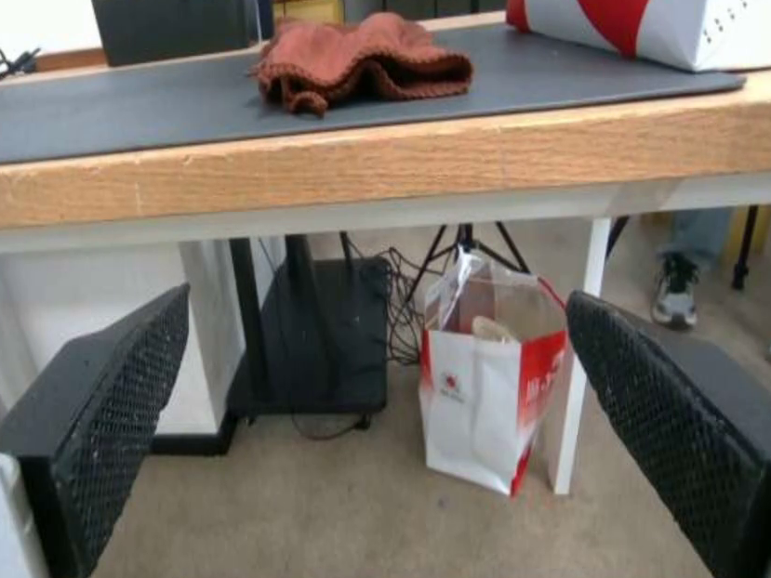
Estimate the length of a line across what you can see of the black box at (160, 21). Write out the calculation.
Real span ≈ 23.6 cm
Edge pixels: (99, 31), (256, 8)
Span in pixels = √((256 - 99)² + (31 - 8)²) = 159 px
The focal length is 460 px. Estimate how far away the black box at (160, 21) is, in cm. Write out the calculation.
Depth = focal length · real span / span in pixels = 460 · 23.6 / 159 = 68.3 cm
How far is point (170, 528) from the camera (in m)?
1.02
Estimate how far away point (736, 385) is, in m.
0.08
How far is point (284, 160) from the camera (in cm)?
19.8
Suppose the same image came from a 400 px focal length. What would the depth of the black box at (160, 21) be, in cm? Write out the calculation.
Depth = focal length · real span / span in pixels = 400 · 23.6 / 159 = 59.4 cm
